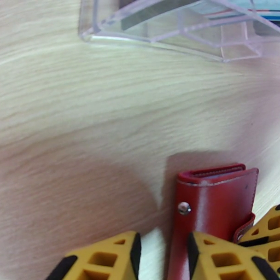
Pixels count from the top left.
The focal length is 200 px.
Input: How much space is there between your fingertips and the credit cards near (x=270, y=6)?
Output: ~12.3 cm.
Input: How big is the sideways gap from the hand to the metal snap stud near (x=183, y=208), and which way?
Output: 1.0 cm right.
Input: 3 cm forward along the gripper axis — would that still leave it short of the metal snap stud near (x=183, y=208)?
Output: No.
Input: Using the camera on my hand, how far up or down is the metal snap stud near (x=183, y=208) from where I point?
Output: 1.0 cm up.
